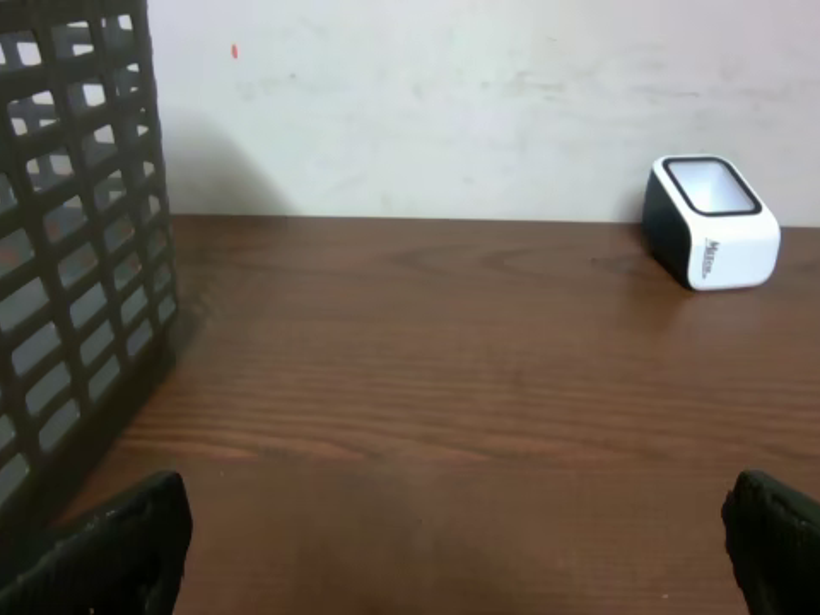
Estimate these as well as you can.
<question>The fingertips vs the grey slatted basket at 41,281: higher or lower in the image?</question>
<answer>Lower.</answer>
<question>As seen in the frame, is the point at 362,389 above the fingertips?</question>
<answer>Yes.</answer>
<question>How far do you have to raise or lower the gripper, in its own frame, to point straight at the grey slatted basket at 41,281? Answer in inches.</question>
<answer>0.9 down</answer>
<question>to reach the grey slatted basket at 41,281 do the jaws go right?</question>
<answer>No.</answer>
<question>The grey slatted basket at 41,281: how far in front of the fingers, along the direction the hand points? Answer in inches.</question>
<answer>5.9</answer>
